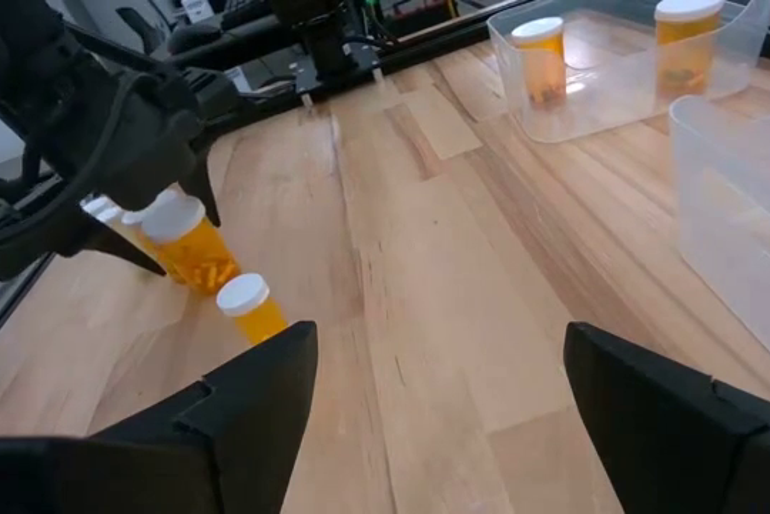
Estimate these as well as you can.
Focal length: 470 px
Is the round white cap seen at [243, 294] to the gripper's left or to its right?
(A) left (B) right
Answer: (A) left
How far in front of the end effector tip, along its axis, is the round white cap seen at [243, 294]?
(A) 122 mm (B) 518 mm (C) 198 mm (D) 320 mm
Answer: (A) 122 mm
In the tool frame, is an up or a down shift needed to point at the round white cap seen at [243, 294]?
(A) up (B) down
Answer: (B) down
